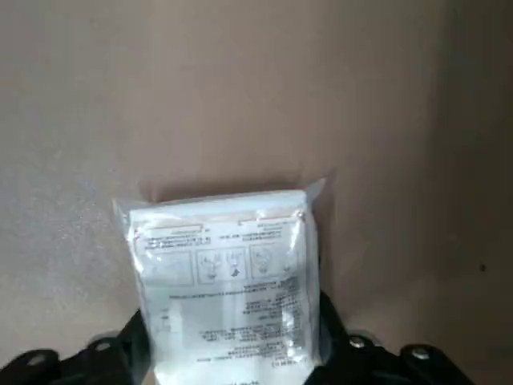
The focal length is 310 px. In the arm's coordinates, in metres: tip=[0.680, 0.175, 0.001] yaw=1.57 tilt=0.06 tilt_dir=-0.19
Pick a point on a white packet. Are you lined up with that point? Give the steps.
White packet: pixel (228, 281)
Where the gripper would land: (240, 302)
Error right in the image ~ -0.002 m
Error up in the image ~ 0.029 m
Image right, in the arm's axes = (cos(yaw), sin(yaw)) = (cos(1.57), sin(1.57)) = (0.001, 1.000)
Image up, in the arm's axes = (-sin(yaw), cos(yaw)) = (-1.000, 0.001)
Move = error right * image right + error up * image up = -0.002 * (0.001, 1.000) + 0.029 * (-1.000, 0.001) = (-0.029, -0.002) m
Goal = tip + move = (0.680, 0.175) + (-0.029, -0.002) = (0.651, 0.173) m
Length of the move = sqrt((-0.029)**2 + (-0.002)**2) = 0.029 m
Lined up (within 0.02 m)? 0.029 >= 0.02, so no
